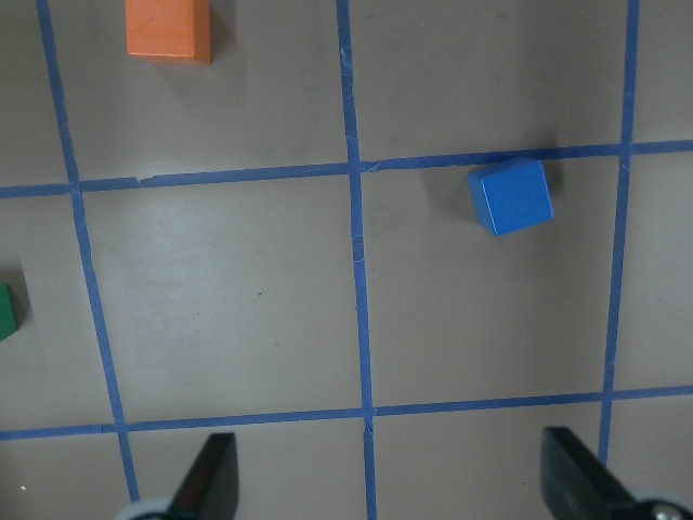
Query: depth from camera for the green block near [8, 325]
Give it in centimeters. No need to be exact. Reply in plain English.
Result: Approximately 46 cm.
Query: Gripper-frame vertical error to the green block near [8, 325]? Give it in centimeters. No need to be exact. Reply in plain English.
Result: Move the gripper 4 cm down.
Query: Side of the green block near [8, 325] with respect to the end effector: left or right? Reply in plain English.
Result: Easy: left.
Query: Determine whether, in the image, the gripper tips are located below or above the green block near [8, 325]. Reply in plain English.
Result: In the image, the gripper tips are below the green block near [8, 325].
